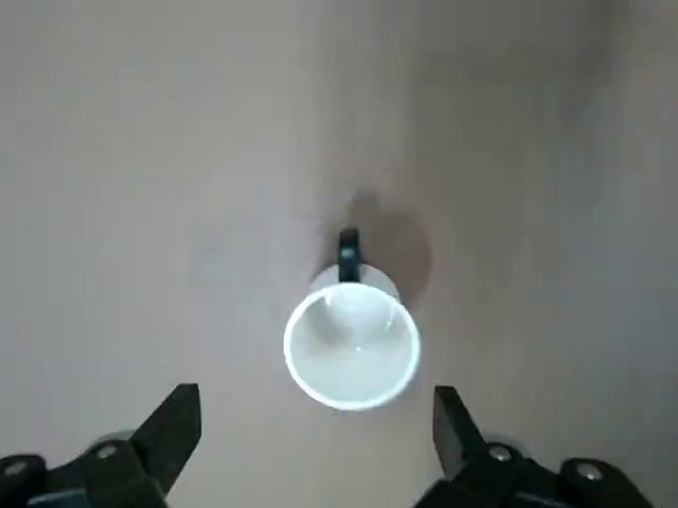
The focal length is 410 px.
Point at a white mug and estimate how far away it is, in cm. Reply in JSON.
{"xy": [352, 348], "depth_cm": 37.6}
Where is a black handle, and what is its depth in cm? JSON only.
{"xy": [350, 258], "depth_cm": 29.7}
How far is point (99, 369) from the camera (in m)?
0.392
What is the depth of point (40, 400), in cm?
40.1
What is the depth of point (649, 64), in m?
0.317
